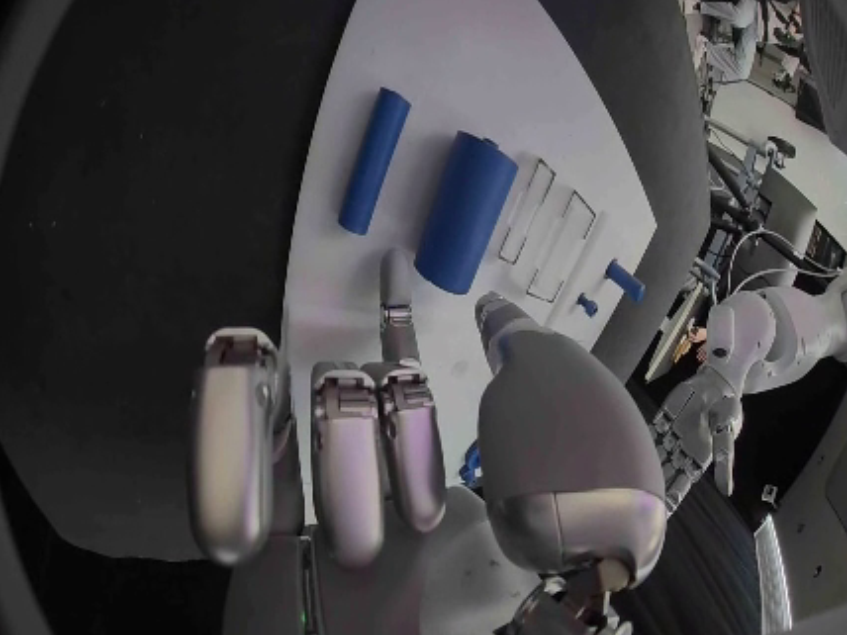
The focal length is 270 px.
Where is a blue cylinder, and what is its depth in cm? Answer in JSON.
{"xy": [477, 177], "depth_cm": 10.8}
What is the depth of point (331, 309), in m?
0.14
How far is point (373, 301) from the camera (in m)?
0.15
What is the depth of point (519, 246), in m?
0.16
